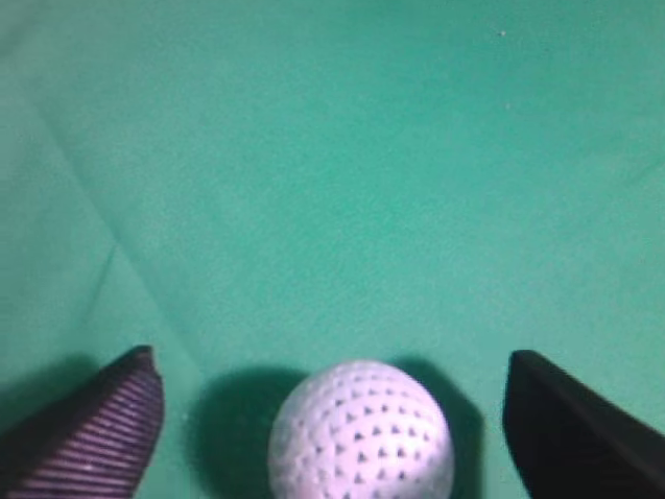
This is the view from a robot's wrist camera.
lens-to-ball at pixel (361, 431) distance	3.8 inches
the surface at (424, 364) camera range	5.6 inches
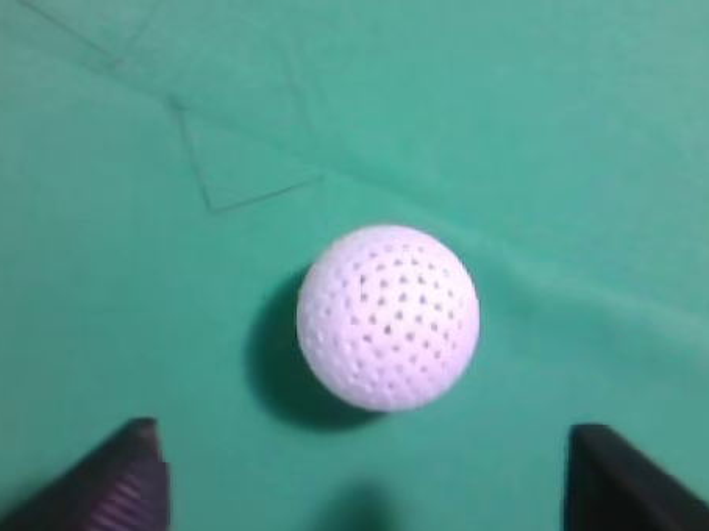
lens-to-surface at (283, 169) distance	7.8 inches
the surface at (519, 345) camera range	7.7 inches
